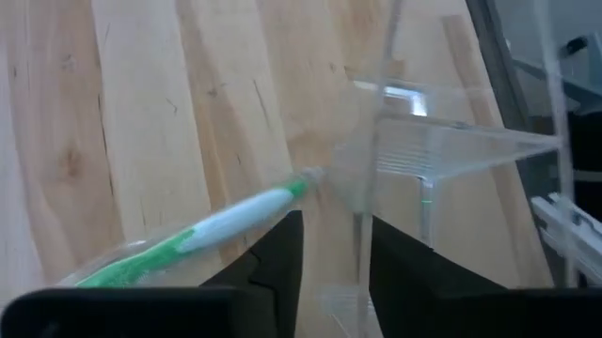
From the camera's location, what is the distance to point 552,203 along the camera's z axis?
0.184 m

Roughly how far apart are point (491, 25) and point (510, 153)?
0.087m

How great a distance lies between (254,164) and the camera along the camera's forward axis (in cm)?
16.5

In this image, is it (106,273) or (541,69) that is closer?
(106,273)

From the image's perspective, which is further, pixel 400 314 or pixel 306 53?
pixel 306 53

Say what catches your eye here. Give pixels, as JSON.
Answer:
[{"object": "clear plastic holder", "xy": [428, 159]}]

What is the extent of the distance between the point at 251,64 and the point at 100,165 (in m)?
0.096

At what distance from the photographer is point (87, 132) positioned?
0.508 ft

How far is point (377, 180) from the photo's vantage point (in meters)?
0.172

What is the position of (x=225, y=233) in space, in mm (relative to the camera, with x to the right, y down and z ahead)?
(-40, 31, 154)

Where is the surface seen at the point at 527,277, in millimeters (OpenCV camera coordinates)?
(132, 62, 177)

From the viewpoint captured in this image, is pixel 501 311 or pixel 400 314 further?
pixel 400 314

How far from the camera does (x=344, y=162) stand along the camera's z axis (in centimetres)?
17.2

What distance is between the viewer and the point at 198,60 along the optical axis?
169 mm

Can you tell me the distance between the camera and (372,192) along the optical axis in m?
0.171

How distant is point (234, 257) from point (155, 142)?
0.073m

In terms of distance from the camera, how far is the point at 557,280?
0.180 m

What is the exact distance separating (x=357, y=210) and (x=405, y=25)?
0.121 meters
